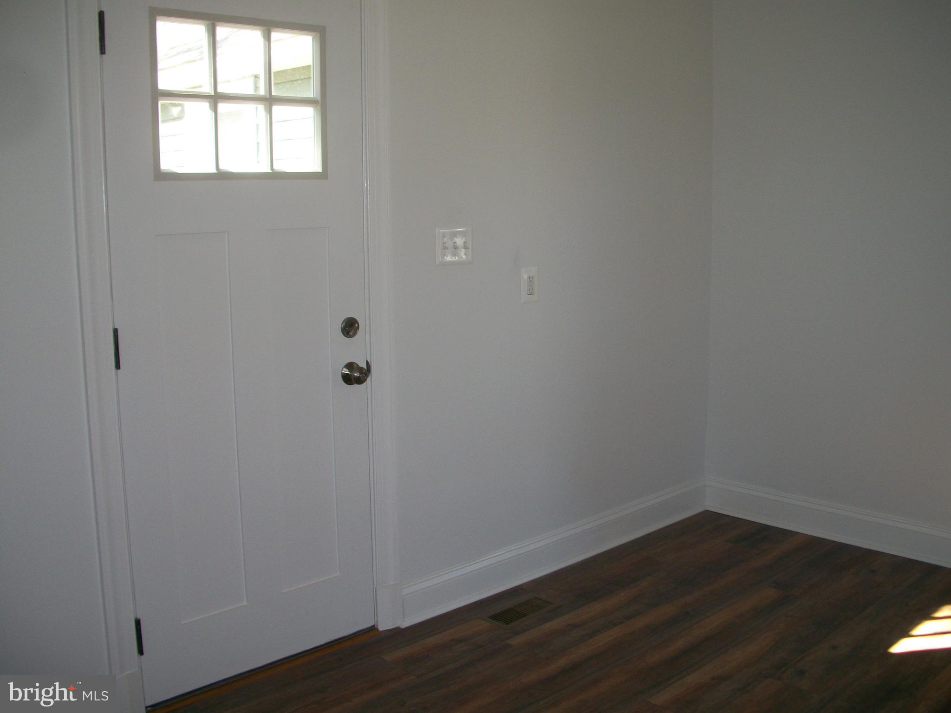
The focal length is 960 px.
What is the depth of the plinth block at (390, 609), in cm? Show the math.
Opposite edges: (388, 583), (389, 629)
Physical size: about 14.7 cm
Size in the image = sqrt((389 - 388)^2 + (629 - 583)^2) = 46 px
Depth = focal length * physical size / size in the image = 960 * 14.7 / 46 = 306.8 cm
